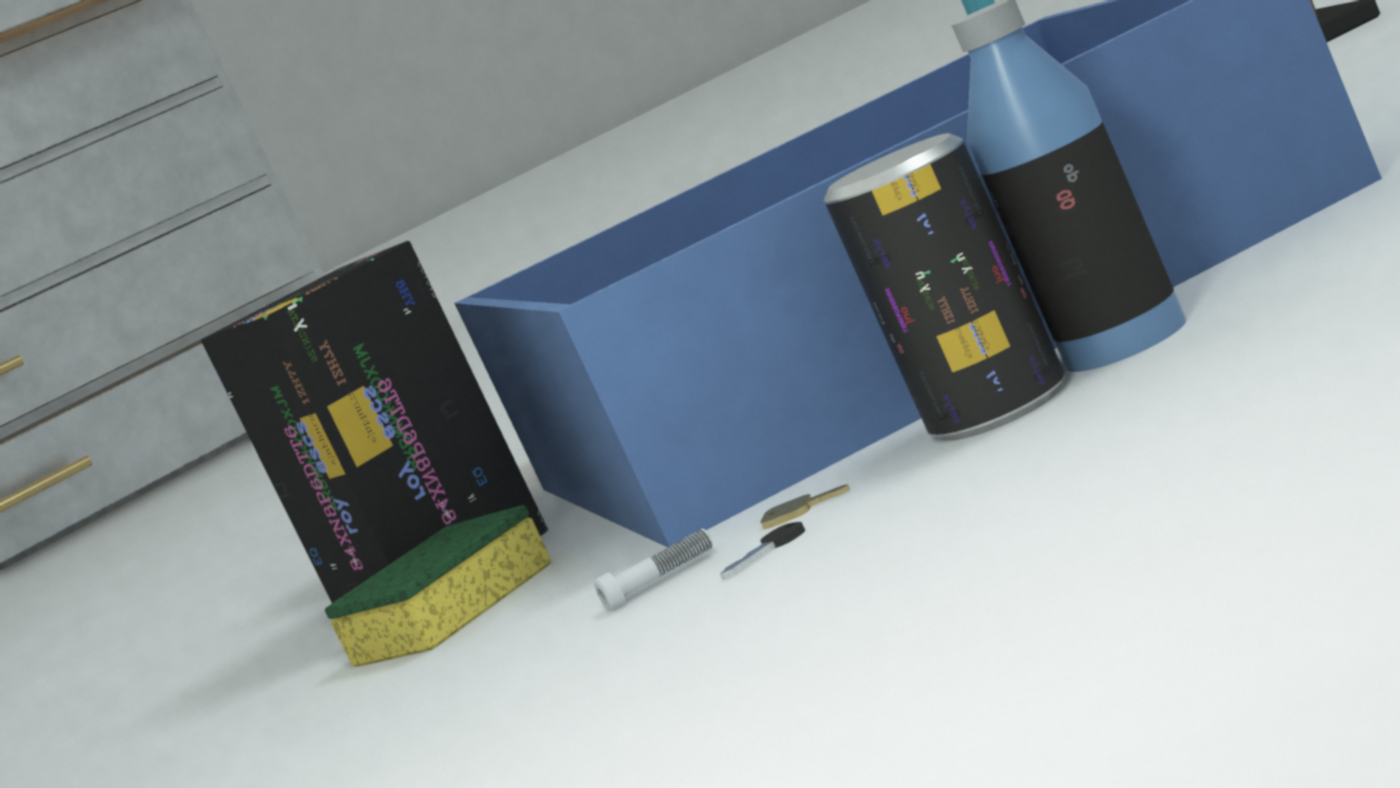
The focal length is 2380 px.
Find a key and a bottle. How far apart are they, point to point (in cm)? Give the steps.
Key: pixel (797, 507), depth ~ 103.9 cm
Bottle: pixel (1063, 197), depth ~ 103.4 cm
Offset across the image ~ 17.8 cm
Depth offset = 103.9 - 103.4 = 0.5 cm
Total distance = sqrt(offset across the image**2 + depth offset**2) = sqrt(17.8**2 + 0.5**2) = 17.8 cm
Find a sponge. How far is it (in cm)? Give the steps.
Pixel: (438, 587)
Edges: (345, 651), (534, 524)
Size in pixels = sqrt((534 - 345)**2 + (651 - 524)**2) = 228 px
Actual size ~ 11.0 cm
Depth = focal length * actual size / size in pixels = 2380 * 11.0 / 228 = 114.8 cm
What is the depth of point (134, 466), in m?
2.280
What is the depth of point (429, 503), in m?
1.203
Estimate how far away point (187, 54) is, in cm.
240.3
